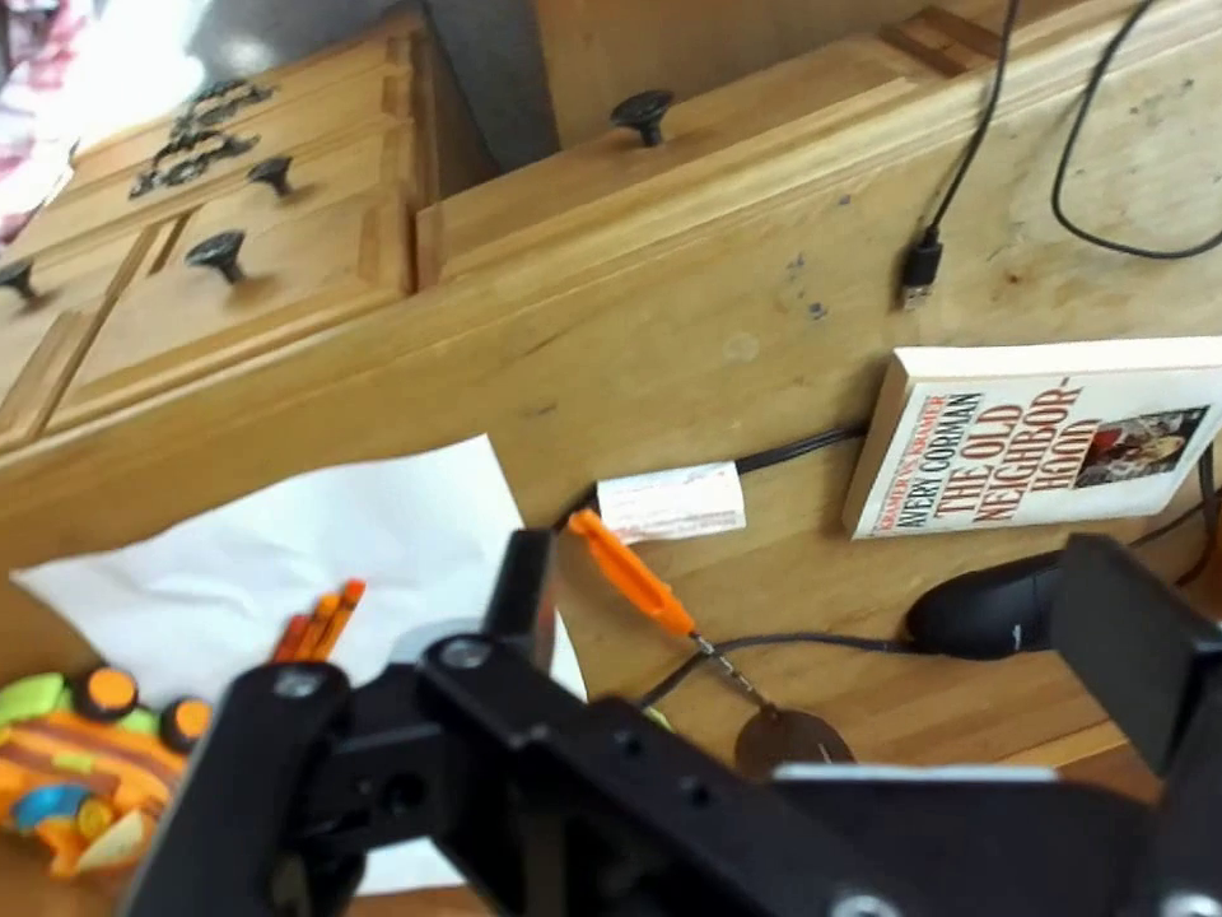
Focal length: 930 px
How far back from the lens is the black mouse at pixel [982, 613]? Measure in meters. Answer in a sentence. The distance from the camera to the black mouse at pixel [982, 613] is 0.516 meters.
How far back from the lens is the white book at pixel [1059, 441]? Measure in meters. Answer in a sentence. The distance from the camera to the white book at pixel [1059, 441] is 0.443 meters.
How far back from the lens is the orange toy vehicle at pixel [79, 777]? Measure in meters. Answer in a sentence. The distance from the camera to the orange toy vehicle at pixel [79, 777] is 0.444 meters.
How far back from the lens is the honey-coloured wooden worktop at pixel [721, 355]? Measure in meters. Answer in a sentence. The distance from the camera to the honey-coloured wooden worktop at pixel [721, 355] is 0.411 meters.
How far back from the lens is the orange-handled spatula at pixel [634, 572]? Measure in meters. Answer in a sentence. The distance from the camera to the orange-handled spatula at pixel [634, 572] is 0.456 meters.
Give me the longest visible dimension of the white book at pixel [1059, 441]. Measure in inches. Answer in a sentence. The true length of the white book at pixel [1059, 441], not its pixel size, is 7.1 inches.
